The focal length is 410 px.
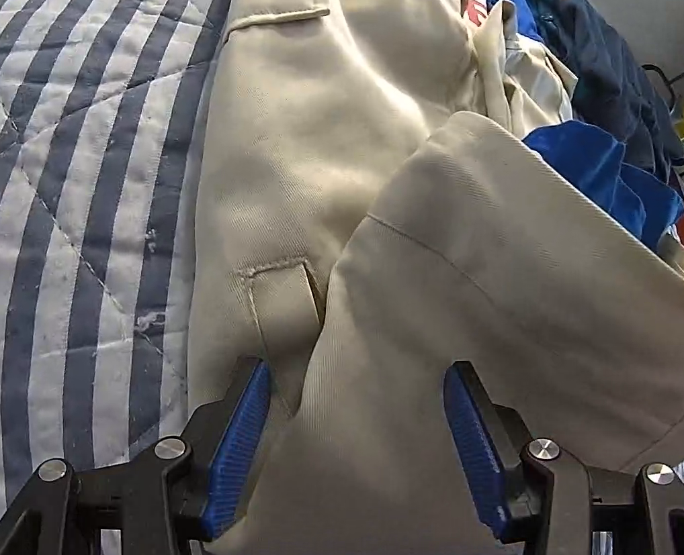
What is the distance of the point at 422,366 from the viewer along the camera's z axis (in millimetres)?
113

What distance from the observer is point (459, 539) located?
0.375 ft

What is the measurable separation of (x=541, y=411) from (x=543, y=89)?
11.33 inches

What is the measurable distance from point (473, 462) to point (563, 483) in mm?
24

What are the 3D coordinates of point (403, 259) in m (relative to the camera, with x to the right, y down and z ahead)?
(0.017, -0.005, 0.113)

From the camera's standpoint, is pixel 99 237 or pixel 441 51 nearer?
pixel 99 237

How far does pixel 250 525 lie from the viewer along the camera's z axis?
0.10 m

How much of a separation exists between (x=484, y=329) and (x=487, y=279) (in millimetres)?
14

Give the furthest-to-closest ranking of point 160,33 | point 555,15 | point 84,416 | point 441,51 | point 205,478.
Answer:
point 555,15 → point 441,51 → point 160,33 → point 84,416 → point 205,478

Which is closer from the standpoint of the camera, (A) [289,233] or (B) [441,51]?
(A) [289,233]

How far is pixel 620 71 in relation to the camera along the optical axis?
1.218ft

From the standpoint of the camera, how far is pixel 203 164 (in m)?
0.13

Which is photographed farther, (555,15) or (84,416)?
(555,15)

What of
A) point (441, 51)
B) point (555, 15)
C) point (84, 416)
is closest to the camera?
point (84, 416)

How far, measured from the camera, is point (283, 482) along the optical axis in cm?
10.7

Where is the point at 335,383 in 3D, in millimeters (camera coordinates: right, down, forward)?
(-2, 29, 111)

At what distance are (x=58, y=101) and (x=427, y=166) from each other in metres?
0.13

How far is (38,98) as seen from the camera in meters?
0.11

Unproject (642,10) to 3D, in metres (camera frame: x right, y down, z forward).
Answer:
(1.445, -1.293, 1.279)

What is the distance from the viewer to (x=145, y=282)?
120 mm

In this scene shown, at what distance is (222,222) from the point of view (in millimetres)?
121

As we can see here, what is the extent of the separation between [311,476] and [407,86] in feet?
0.60

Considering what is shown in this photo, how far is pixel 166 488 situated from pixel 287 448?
4.8cm
